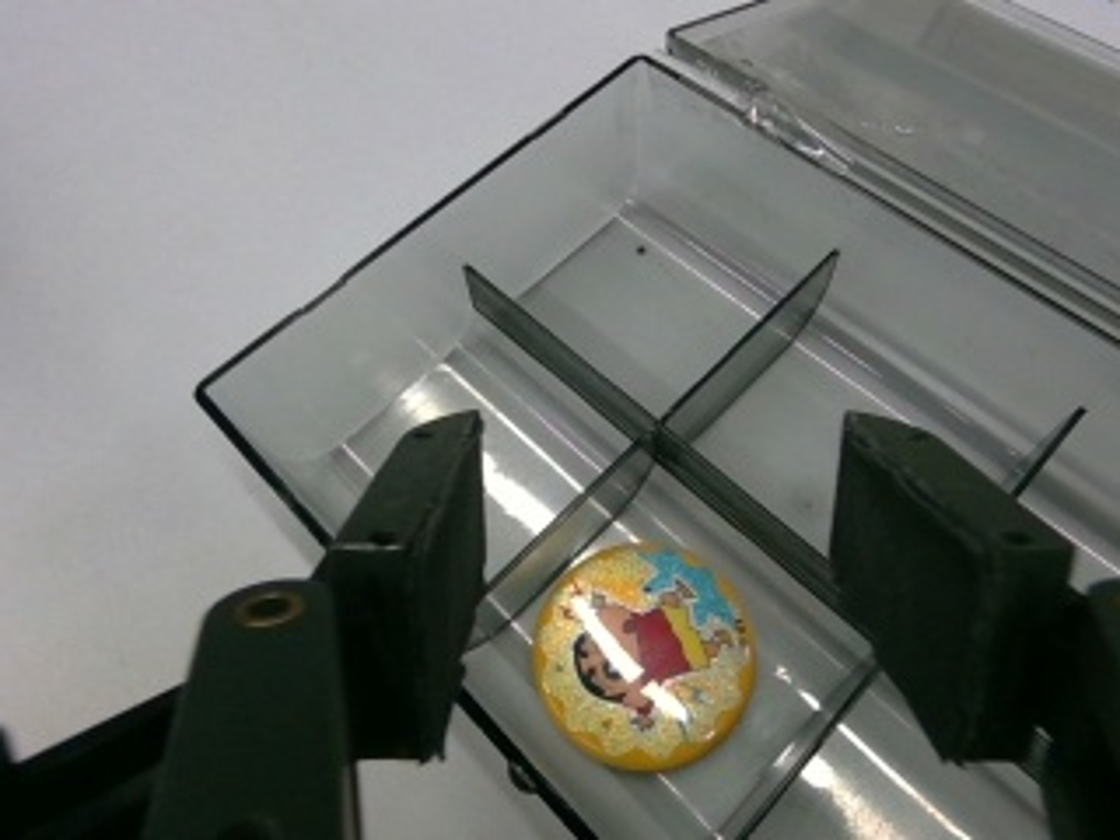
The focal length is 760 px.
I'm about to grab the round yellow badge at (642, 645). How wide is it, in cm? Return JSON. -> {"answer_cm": 4.3}
